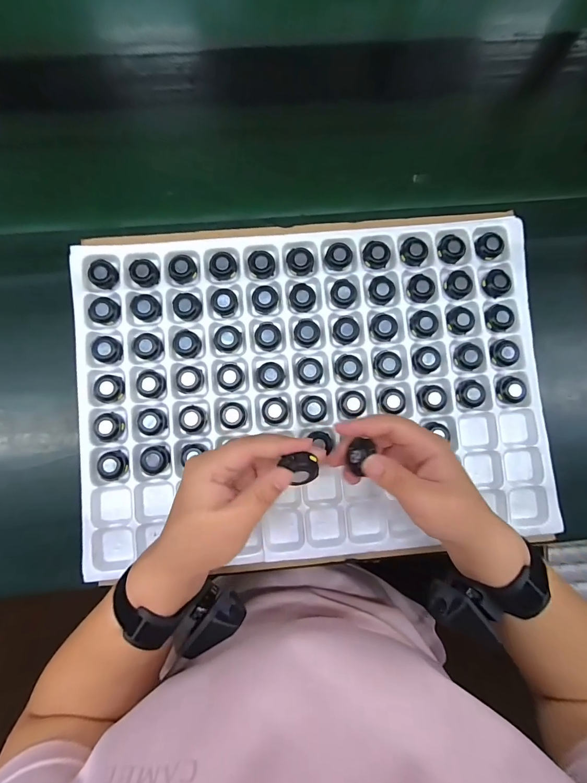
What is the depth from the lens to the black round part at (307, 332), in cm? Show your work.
Edge pixels: (306, 319), (306, 347)
Physical size across the view ~ 3.1 cm
Size in pixels = 347 - 319 = 28 px
Focal length ~ 340 px
Depth = focal length * physical size / size in pixels = 340 * 3.1 / 28 = 37.6 cm
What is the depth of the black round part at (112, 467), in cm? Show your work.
Edge pixels: (96, 465), (128, 465)
Physical size across the view ~ 3.3 cm
Size in pixels = 128 - 96 = 32 px
Depth = focal length * physical size / size in pixels = 340 * 3.3 / 32 = 35.1 cm
